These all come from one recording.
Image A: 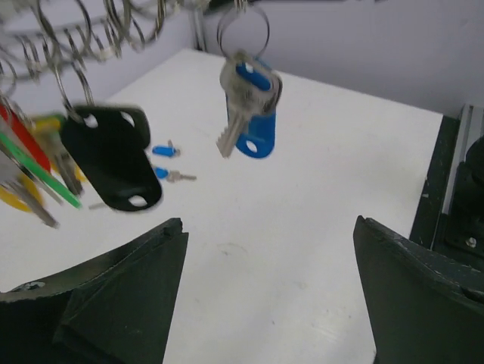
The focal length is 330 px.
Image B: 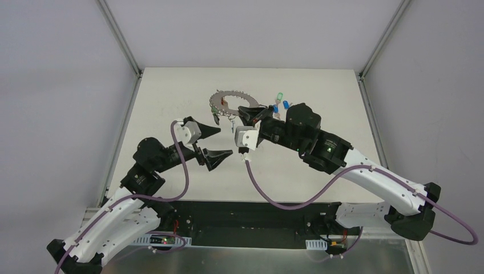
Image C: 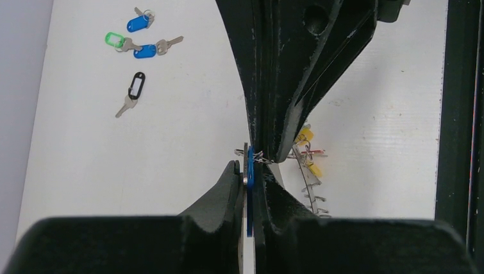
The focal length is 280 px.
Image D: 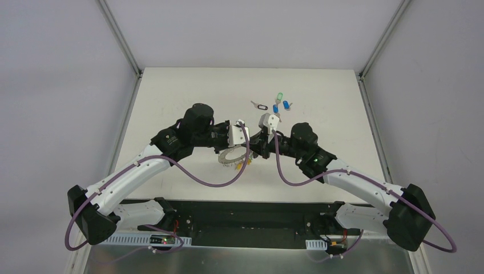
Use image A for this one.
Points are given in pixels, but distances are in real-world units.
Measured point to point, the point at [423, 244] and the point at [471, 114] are 391 mm apart.
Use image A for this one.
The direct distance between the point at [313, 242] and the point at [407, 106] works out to 427 mm.
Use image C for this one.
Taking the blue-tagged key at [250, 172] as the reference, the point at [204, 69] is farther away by 310 mm.
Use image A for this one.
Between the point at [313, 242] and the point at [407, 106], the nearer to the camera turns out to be the point at [313, 242].
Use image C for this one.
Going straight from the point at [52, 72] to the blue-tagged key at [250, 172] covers 604 mm.
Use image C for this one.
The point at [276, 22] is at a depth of 90 mm.
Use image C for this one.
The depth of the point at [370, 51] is 337 mm.
